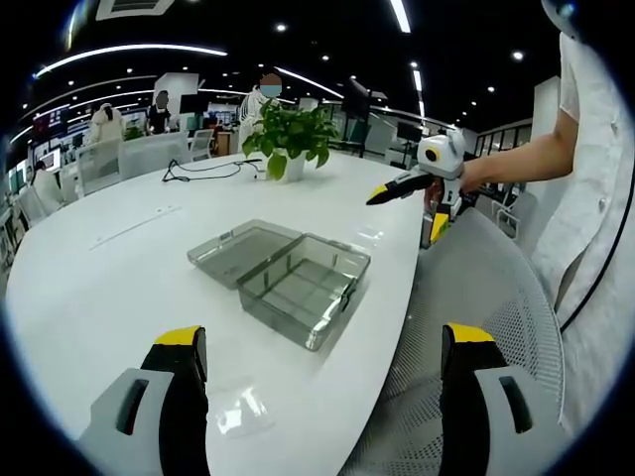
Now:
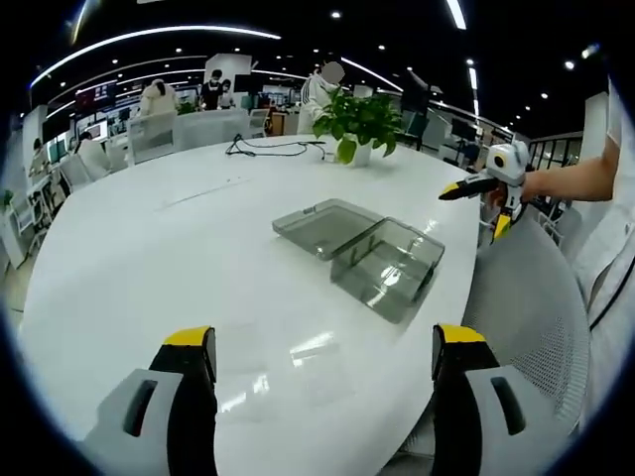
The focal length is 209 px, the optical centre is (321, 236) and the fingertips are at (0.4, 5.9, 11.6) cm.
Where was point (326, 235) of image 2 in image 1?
[240, 261]
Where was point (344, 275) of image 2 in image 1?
[255, 303]
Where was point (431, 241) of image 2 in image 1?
[355, 253]
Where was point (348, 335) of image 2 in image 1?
[261, 368]
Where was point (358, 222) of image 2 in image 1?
[278, 242]
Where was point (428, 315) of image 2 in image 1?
[354, 338]
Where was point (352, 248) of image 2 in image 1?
[263, 273]
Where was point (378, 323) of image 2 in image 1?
[294, 352]
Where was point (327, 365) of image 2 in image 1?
[240, 400]
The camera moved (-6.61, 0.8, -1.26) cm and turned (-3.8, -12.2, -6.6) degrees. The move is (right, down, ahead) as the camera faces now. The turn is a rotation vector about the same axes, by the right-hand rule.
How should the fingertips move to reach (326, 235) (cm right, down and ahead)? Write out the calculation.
In image 1: (240, 261)
Lens distortion: too large to triangulate
Depth ~ 31.5 cm
Right of the camera = (x - centre x) * depth / focal length = (326 - 321) * 31.5 / 209 = 0.8 cm
Down from the camera = (y - centre y) * depth / focal length = (235 - 236) * 31.5 / 209 = -0.2 cm
From the fingertips = (right, down, depth) - fingertips = (0.8, -0.2, 31.5) - (0.4, 5.9, 11.6) = (0.4, -6.1, 19.9) cm
Would the fingertips close on that exact spot? no
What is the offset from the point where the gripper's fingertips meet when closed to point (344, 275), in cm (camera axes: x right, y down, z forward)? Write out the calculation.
In image 1: (255, 303)
Lens distortion: too large to triangulate
Depth ~ 25.0 cm
Right of the camera = (x - centre x) * depth / focal length = (344 - 321) * 25.0 / 209 = 2.8 cm
Down from the camera = (y - centre y) * depth / focal length = (275 - 236) * 25.0 / 209 = 4.7 cm
From the fingertips = (right, down, depth) - fingertips = (2.8, 4.7, 25.0) - (0.4, 5.9, 11.6) = (2.4, -1.2, 13.4) cm
Would the fingertips close on that exact spot? no
